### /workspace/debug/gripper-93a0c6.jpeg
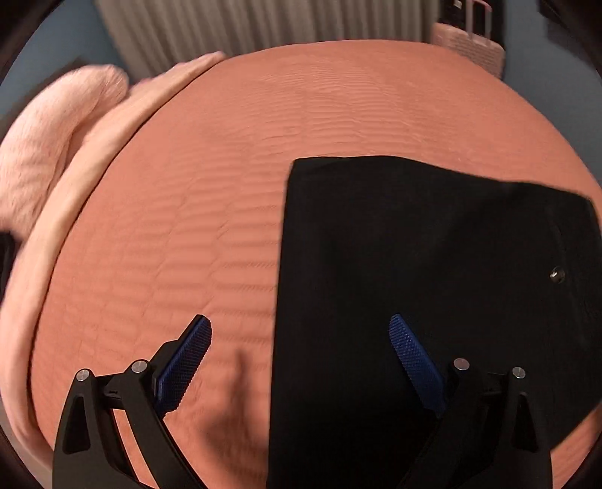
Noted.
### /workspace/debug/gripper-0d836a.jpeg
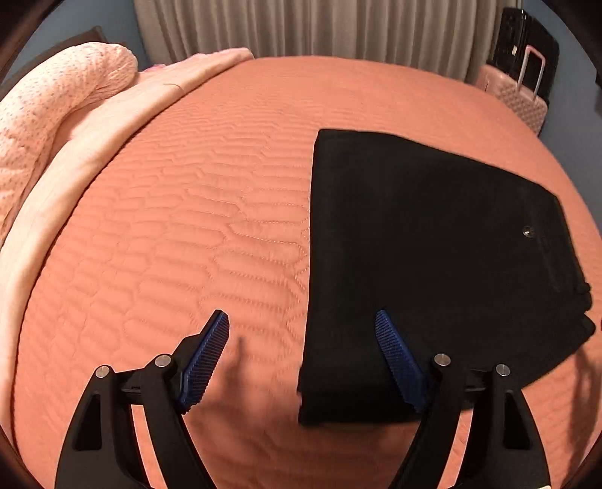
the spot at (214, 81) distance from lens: 500 millimetres
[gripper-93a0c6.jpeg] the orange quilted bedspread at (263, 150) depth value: 281 millimetres
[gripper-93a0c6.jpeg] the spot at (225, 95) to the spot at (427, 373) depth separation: 372 millimetres
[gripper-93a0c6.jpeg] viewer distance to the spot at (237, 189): 249 millimetres
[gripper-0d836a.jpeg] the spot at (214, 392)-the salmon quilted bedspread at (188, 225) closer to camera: the spot at (214, 392)
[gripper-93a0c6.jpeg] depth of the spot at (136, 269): 216 millimetres
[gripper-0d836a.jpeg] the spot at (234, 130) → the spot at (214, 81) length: 392 millimetres
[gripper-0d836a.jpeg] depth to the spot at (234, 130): 307 millimetres
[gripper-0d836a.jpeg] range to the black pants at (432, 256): 177 millimetres
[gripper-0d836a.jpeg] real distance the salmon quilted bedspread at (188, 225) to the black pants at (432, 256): 225 millimetres
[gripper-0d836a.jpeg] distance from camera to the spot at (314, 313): 159 millimetres
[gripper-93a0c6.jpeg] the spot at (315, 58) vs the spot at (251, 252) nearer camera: the spot at (251, 252)
